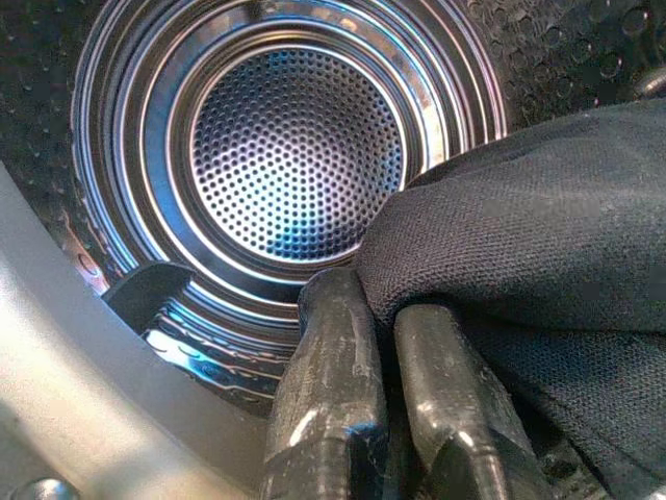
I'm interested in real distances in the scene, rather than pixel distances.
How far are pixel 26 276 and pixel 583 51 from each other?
507mm

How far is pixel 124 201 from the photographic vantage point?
1.793 feet

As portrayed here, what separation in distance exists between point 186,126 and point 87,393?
55.3cm

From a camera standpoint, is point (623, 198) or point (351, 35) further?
point (351, 35)

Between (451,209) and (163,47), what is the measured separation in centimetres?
59.4

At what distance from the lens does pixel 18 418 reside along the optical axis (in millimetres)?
103

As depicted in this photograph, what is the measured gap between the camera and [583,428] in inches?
3.12

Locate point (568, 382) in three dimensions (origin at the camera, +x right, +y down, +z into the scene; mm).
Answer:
(44, 25, 80)

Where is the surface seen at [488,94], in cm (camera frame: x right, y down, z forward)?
(21.1, -21.4, 58.5)

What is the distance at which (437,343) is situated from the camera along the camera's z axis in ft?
0.213

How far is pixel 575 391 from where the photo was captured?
8.0 centimetres

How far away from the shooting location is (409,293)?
74 millimetres

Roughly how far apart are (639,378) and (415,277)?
0.047 meters

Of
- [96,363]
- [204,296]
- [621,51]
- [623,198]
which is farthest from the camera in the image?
[204,296]

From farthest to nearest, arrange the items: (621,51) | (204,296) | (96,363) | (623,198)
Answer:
(204,296)
(621,51)
(96,363)
(623,198)

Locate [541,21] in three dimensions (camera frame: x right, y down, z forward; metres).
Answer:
(0.228, -0.252, 0.467)

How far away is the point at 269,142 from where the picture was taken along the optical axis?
62.4 centimetres

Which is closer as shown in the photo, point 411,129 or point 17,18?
point 17,18

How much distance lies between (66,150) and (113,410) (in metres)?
0.491

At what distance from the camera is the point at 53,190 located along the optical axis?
0.469 metres

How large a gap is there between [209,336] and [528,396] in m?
0.513

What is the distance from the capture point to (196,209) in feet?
1.973

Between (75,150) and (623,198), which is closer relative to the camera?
(623,198)
